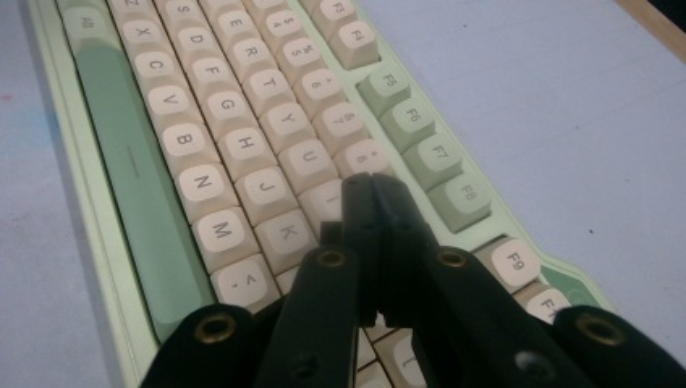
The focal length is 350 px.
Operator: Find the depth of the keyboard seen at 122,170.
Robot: around 118 millimetres
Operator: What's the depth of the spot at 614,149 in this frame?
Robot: around 215 millimetres
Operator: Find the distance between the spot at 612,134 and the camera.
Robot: around 221 millimetres
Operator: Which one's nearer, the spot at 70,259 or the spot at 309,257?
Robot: the spot at 309,257
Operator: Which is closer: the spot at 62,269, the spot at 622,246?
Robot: the spot at 62,269
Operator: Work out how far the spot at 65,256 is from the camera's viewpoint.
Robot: around 127 millimetres
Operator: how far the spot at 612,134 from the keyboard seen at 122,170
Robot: around 268 millimetres
